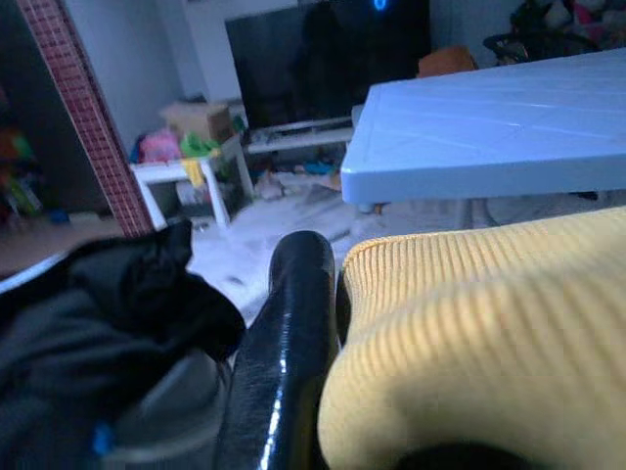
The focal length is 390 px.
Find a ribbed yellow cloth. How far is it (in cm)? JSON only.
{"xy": [487, 333], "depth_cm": 5.8}
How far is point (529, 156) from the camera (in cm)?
44.7
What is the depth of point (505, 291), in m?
0.06
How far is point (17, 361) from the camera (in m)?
0.41
